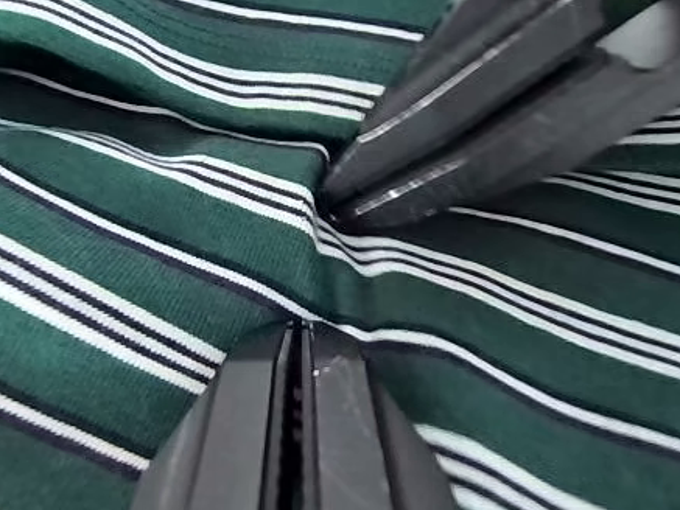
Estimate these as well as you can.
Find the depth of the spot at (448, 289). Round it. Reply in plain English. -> About 10 cm from the camera.
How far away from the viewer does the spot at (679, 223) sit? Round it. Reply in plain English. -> Close to 11 cm.
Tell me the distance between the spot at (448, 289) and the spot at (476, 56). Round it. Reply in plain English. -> About 4 cm apart.
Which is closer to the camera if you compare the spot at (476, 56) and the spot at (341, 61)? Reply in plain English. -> I'd say the spot at (476, 56).
